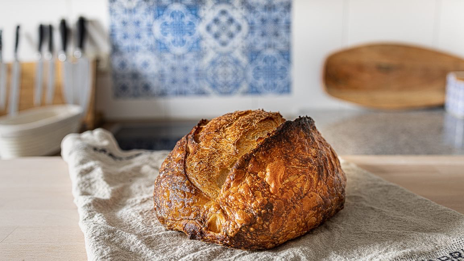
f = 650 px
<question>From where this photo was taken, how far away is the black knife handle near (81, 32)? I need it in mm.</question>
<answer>2133 mm, roughly.</answer>
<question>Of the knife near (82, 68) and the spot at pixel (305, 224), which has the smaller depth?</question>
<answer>The spot at pixel (305, 224) is nearer the lens.</answer>
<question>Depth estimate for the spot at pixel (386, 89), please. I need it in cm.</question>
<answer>221.8 cm or so.</answer>
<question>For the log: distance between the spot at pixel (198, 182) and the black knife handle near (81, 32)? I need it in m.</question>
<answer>The distance is about 1.076 m.</answer>
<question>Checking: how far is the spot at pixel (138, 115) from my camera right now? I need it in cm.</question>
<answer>Depth: 225.0 cm.</answer>
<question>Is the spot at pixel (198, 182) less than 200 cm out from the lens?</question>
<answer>Yes</answer>
